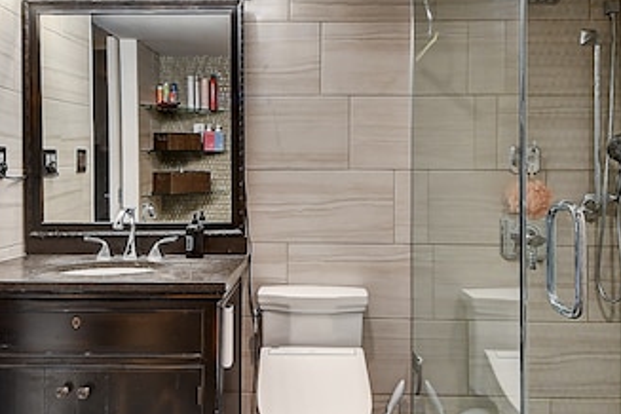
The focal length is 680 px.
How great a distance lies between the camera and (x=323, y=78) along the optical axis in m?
2.83

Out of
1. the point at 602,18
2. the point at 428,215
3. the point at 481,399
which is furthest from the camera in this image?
the point at 428,215

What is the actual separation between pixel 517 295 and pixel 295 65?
1539 millimetres

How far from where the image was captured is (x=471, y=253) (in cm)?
205

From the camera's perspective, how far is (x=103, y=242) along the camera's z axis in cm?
278

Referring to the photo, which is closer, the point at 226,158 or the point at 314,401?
the point at 314,401

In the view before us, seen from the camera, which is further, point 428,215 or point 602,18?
point 428,215

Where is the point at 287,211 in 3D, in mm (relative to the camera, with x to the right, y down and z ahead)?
(-97, 17, 2865)

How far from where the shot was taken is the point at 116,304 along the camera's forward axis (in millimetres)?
2127

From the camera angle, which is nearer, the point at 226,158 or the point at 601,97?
the point at 601,97

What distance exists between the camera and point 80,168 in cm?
280

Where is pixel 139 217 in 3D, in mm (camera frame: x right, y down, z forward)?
(-715, 41, 2823)

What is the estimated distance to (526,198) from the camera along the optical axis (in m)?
1.62

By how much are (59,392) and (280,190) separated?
117cm

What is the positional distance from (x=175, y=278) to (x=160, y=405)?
393 mm

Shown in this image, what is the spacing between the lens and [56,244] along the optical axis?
2.81 metres

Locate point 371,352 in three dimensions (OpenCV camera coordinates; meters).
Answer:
(0.25, 0.61, 2.88)

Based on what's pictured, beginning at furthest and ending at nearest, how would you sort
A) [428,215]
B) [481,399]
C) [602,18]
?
[428,215] → [481,399] → [602,18]

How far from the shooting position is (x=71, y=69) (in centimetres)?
277

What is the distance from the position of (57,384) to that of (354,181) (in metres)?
1.38

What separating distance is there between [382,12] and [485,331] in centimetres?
149

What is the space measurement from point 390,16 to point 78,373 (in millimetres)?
1831

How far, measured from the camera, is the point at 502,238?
1764 millimetres
